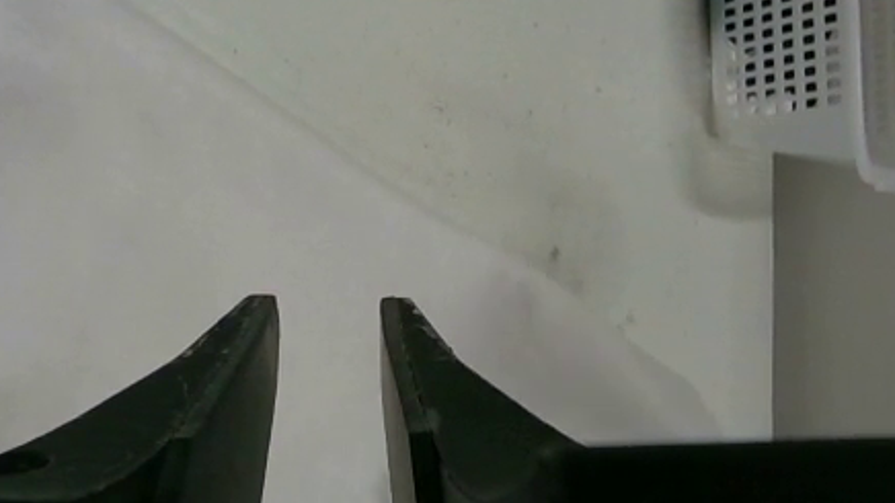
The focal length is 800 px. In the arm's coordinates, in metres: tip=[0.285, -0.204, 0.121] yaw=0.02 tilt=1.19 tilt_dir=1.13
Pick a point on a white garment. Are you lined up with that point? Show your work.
White garment: pixel (58, 194)
Where the gripper would land if lowered vertically: (47, 314)
Error right in the picture ≈ 0.002 m
Error up in the picture ≈ 0.033 m
Picture right, in the arm's axes = (cos(yaw), sin(yaw)) = (cos(0.02), sin(0.02)) = (1.000, 0.020)
Picture up, in the arm's axes = (-sin(yaw), cos(yaw)) = (-0.020, 1.000)
Move = error right * picture right + error up * picture up = 0.002 * (1.000, 0.020) + 0.033 * (-0.020, 1.000) = (0.001, 0.033) m
Goal = tip + move = (0.285, -0.204) + (0.001, 0.033) = (0.286, -0.171) m
Length of the move = sqrt(0.001^2 + 0.033^2) = 0.033 m
Lined up (within 0.02 m)? 0.033 >= 0.02, so no
